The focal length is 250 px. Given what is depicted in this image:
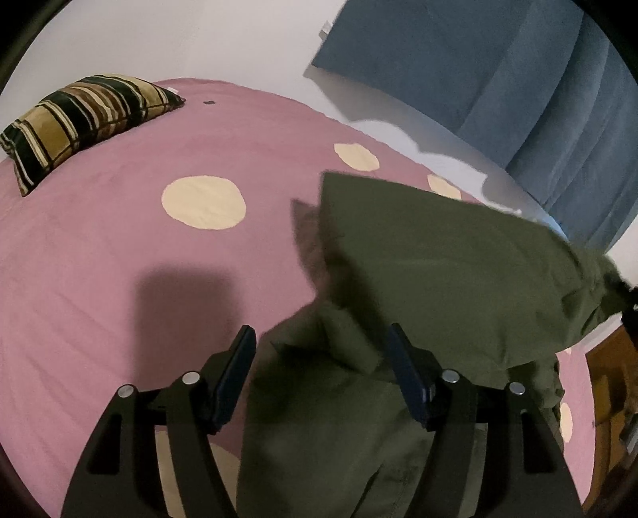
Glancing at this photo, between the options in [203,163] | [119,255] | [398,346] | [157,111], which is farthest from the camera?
[157,111]

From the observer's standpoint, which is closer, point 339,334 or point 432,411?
point 432,411

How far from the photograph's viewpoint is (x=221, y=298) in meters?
0.18

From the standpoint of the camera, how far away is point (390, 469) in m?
0.13

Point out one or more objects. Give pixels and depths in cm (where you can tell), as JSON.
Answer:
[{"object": "blue curtain", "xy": [498, 71]}, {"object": "pink bed cover", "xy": [119, 259], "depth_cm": 16.0}, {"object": "dark olive-green garment", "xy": [438, 271]}, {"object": "striped black-and-tan pillow", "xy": [80, 116]}]

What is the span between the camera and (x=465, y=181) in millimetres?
721

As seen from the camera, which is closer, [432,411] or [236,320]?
[432,411]

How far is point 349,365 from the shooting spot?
0.551ft

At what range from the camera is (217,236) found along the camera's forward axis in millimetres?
218

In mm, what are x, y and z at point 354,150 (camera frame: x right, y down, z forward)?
(70, -235, 454)

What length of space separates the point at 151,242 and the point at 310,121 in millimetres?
450

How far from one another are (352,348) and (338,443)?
0.07 meters

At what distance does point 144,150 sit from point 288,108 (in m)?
0.37

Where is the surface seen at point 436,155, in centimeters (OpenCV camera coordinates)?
(39.2, -37.0, 69.8)

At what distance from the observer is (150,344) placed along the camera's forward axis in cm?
13.4

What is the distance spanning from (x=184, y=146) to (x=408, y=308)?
0.36 m

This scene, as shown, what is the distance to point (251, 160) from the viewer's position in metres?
0.32

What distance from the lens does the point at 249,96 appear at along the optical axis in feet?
1.61
